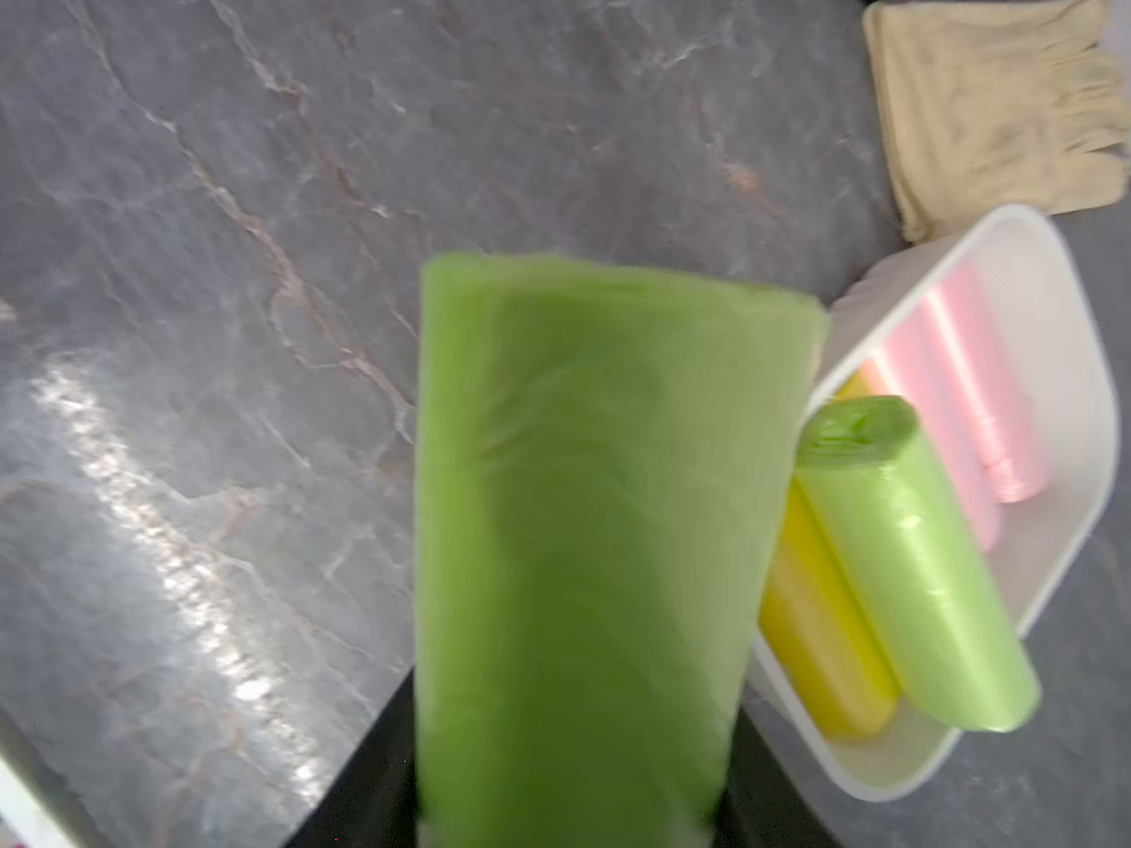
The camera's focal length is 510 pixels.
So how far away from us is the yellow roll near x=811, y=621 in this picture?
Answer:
about 21.2 cm
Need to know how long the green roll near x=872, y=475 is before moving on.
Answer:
about 14.1 cm
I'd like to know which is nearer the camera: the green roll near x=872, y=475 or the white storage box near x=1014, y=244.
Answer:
the green roll
